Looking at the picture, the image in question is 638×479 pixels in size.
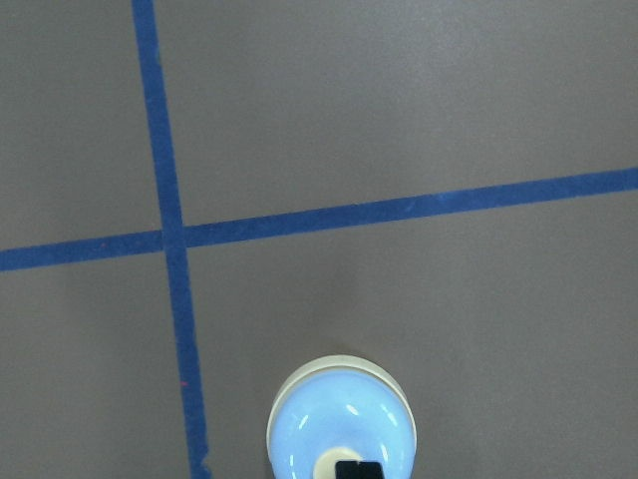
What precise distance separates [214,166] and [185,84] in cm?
4.1

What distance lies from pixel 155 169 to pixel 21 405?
0.129 meters

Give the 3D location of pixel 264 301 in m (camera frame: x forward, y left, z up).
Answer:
(0.214, 0.025, -0.030)

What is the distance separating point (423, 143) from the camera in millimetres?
212

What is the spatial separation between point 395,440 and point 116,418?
13.1cm

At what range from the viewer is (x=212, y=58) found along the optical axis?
214mm

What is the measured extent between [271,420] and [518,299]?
0.122m

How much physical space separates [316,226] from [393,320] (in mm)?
56

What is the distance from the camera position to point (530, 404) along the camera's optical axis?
210 millimetres

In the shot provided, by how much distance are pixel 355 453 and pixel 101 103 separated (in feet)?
0.625

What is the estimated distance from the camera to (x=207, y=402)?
0.214m

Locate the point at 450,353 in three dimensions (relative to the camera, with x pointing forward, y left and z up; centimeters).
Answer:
(21.1, -6.0, -5.3)

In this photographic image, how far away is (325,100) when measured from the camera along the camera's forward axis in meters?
0.213

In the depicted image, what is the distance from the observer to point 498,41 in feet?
0.692

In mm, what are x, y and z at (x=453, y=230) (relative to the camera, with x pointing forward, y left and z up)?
(211, -61, 4)

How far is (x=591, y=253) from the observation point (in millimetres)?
209

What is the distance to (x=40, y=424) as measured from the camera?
0.216 metres

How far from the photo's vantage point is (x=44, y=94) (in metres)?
0.219
